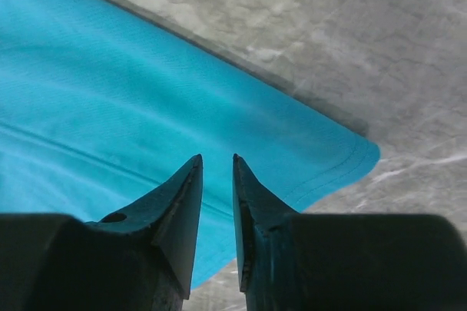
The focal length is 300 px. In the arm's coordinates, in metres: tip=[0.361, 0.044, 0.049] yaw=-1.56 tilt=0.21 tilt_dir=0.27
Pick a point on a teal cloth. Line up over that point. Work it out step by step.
Teal cloth: pixel (95, 101)
Spot straight below the gripper: (221, 120)
Offset right in the picture ≈ -0.073 m
Offset up in the picture ≈ 0.010 m
Picture right, in the arm's axes = (cos(yaw), sin(yaw)) = (cos(-1.56), sin(-1.56)) = (0.011, -1.000)
Picture up, in the arm's axes = (-sin(yaw), cos(yaw)) = (1.000, 0.011)
Move = offset right × picture right + offset up × picture up = -0.073 × (0.011, -1.000) + 0.010 × (1.000, 0.011) = (0.009, 0.073) m
Goal = tip + move = (0.361, 0.044) + (0.009, 0.073) = (0.370, 0.117) m
Length of the move = √(0.009² + 0.073²) = 0.074 m
Lined up before moving (within 0.02 m)? 0.074 ≥ 0.02, so no
